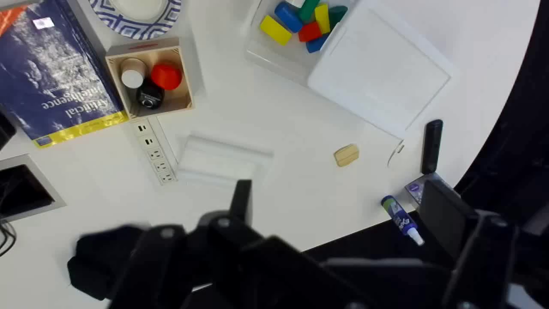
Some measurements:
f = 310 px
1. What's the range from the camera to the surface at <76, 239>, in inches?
33.8 in
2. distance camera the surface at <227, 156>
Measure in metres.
0.828 m
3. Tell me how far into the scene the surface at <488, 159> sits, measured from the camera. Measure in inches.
93.5 in
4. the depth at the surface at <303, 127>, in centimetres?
83.8 cm
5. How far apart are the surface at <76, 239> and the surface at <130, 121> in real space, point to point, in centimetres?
44.0 cm
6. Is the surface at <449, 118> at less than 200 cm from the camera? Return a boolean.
true
